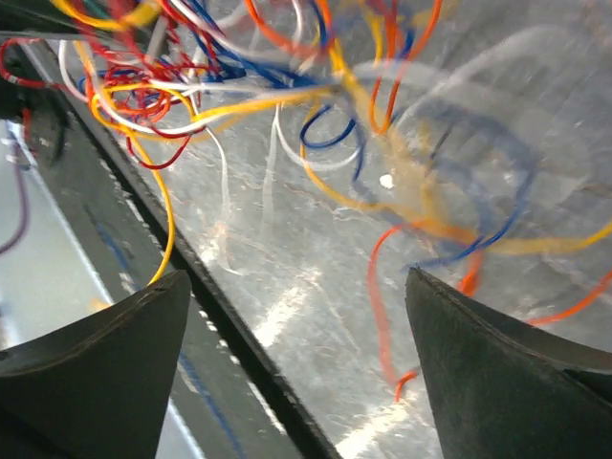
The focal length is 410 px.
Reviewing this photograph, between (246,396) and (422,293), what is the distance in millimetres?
219

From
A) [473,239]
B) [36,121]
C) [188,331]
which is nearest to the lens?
[473,239]

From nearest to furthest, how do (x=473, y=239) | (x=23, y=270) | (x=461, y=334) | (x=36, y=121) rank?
(x=461, y=334)
(x=473, y=239)
(x=36, y=121)
(x=23, y=270)

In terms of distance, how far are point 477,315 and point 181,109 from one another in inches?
10.15

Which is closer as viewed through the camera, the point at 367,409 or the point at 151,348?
the point at 151,348

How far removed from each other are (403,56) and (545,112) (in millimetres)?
65

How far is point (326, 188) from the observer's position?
0.226m

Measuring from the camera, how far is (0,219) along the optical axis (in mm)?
617

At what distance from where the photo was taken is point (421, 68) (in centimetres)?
18.1

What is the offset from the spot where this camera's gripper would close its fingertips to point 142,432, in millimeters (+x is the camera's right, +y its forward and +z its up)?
(-39, -44, -35)

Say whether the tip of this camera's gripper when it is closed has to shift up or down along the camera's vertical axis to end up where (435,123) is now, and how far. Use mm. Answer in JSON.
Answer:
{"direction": "up", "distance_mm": 64}

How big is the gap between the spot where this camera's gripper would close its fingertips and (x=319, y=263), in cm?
9.0

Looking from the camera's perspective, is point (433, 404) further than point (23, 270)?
No

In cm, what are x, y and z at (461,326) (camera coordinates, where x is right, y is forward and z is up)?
(3.7, 9.9, -2.3)

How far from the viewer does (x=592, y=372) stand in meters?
0.056

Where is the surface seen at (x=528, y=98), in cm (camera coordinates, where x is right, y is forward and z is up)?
(8.5, 15.8, 5.0)

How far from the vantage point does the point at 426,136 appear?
0.185 metres

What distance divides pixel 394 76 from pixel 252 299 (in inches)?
6.66

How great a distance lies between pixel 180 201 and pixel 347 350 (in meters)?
0.169

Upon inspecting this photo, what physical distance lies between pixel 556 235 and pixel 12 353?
176 millimetres

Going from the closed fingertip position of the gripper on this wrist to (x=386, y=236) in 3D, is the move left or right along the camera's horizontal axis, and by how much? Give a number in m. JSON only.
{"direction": "right", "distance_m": 0.044}

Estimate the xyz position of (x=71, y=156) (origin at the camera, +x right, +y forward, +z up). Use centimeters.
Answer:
(-24.1, 41.9, 7.5)

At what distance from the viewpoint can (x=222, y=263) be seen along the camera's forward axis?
297mm

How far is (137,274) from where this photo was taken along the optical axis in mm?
377

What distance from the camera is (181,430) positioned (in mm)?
375

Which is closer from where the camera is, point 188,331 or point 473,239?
point 473,239

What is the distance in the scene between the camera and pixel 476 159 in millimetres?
174
